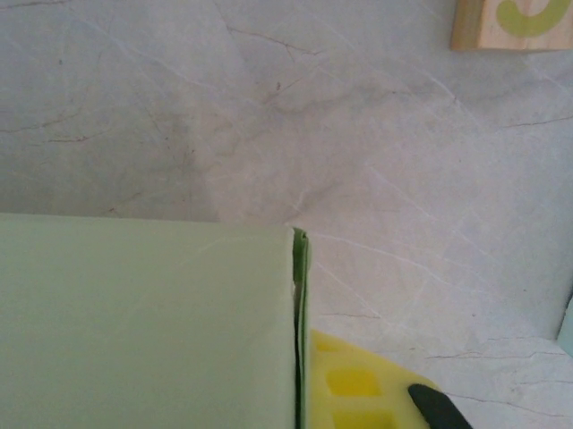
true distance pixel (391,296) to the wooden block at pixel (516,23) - 9.7 cm
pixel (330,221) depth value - 12.5 cm
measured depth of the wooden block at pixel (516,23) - 9.5 cm
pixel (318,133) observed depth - 11.4 cm
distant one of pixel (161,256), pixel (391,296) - pixel (391,296)
